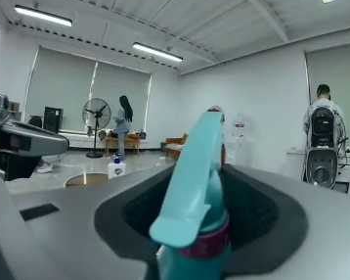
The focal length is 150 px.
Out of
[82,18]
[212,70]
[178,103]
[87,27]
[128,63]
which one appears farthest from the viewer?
[178,103]

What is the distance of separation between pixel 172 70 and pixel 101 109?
103.80 inches

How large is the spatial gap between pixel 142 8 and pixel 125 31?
0.985 metres

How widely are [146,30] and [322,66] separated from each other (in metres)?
3.235

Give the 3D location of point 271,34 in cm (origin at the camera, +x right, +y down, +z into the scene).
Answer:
(172.4, -184.9, 182.4)

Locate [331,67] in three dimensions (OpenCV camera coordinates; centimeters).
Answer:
(246.9, -96.7, 135.0)

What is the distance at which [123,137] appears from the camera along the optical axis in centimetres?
364.7

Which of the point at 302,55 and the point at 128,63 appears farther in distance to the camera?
the point at 128,63

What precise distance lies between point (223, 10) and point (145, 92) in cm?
336.0

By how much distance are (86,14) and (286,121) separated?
3862 mm

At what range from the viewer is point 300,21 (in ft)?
4.215

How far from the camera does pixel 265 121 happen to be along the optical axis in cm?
244.5

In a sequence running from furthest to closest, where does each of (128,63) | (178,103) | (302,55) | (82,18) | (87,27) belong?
(178,103) → (128,63) → (87,27) → (82,18) → (302,55)

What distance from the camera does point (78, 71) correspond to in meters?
3.448

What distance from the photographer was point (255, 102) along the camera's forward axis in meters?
2.568

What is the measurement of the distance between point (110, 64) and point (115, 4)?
2272 mm

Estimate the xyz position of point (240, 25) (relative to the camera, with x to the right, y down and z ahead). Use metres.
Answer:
(1.082, -1.894, 1.823)

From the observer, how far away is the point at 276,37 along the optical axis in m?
1.815

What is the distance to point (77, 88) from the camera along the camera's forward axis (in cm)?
353.8

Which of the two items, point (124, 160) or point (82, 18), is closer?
point (82, 18)

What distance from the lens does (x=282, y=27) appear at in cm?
147.3

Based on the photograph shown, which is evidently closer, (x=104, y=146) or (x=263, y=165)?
(x=263, y=165)

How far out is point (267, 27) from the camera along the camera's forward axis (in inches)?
66.52
